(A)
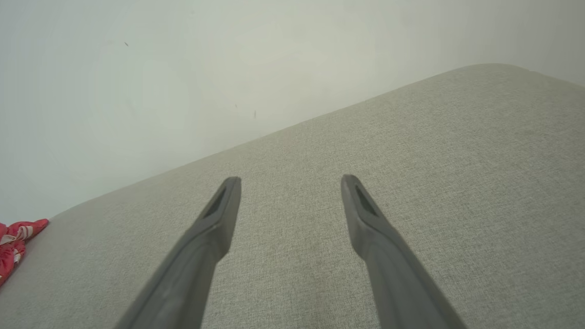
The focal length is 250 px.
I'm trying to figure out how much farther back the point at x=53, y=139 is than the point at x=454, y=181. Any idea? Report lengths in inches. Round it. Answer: 17
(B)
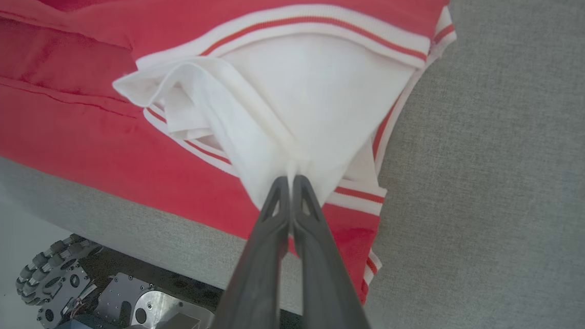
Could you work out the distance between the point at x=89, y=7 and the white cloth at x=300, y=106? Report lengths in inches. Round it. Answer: 7
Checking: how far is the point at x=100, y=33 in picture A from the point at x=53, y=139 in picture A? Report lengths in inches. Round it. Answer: 13
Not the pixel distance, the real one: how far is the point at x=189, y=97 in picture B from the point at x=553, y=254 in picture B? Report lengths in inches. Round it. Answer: 9
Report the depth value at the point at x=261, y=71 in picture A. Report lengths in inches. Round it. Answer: 23
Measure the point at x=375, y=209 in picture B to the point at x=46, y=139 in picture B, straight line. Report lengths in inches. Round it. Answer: 10
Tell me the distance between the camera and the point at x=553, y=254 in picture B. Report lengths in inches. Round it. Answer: 5
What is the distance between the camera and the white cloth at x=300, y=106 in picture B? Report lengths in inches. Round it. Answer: 5
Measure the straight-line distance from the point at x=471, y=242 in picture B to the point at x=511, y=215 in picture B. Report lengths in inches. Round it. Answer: 1
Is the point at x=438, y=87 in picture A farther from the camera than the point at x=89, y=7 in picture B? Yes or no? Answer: Yes
